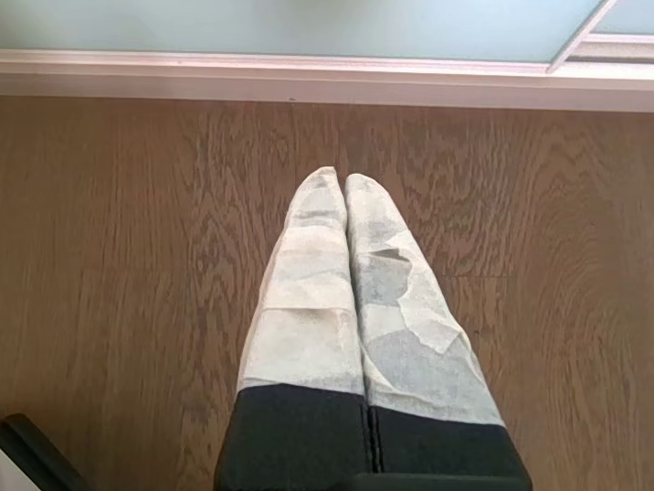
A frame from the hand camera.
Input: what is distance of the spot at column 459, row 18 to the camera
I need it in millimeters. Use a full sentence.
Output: From the viewpoint of this photo, the spot at column 459, row 18 is 629 mm away.
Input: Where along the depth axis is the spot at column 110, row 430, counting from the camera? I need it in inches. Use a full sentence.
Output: Along the camera's viewing axis, the spot at column 110, row 430 is 26 in out.
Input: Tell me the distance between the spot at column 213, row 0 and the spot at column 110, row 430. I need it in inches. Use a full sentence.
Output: The vector from the spot at column 213, row 0 to the spot at column 110, row 430 has a length of 19 in.
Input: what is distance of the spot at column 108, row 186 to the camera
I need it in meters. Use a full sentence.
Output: The spot at column 108, row 186 lies at roughly 0.73 m from the camera.
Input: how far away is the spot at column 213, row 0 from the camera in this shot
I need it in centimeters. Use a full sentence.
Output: Relative to the camera, the spot at column 213, row 0 sits at a depth of 59 cm.
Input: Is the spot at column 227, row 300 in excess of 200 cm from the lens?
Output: No.
